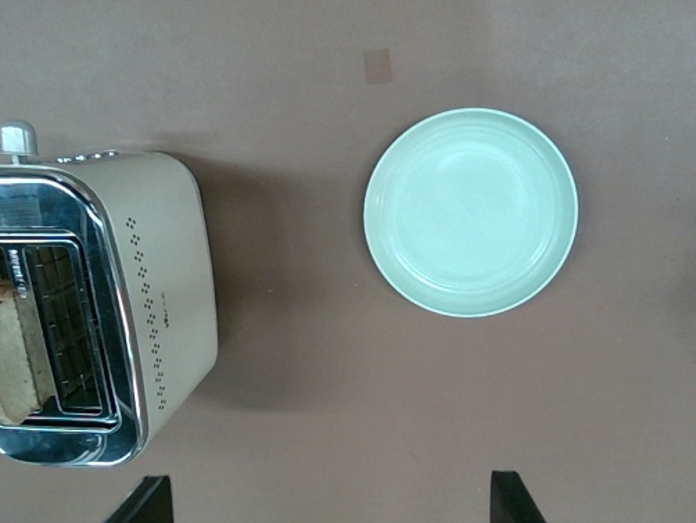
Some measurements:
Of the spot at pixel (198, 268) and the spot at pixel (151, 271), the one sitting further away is the spot at pixel (198, 268).
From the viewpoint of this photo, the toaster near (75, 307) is 438 millimetres away.
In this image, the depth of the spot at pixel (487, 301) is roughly 534 millimetres.
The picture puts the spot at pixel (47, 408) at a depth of 442 millimetres.
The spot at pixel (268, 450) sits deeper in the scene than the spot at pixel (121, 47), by 106 millimetres.
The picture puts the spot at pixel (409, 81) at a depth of 503 millimetres.
